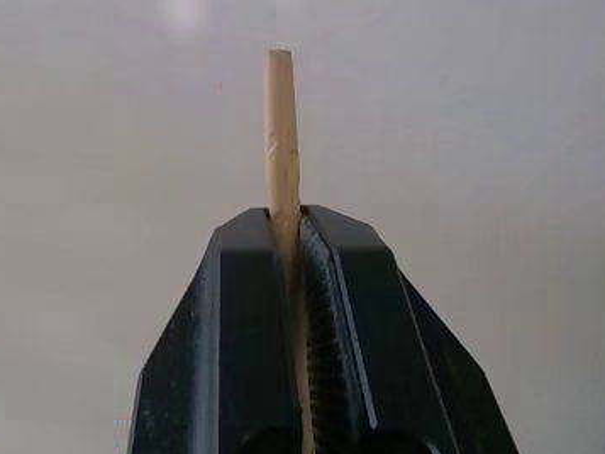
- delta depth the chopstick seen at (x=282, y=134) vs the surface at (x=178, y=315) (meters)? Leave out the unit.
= 0.033
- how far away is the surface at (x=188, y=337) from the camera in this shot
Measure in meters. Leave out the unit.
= 0.068
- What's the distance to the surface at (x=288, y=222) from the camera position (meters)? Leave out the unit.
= 0.094
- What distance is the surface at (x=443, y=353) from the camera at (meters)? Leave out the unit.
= 0.071
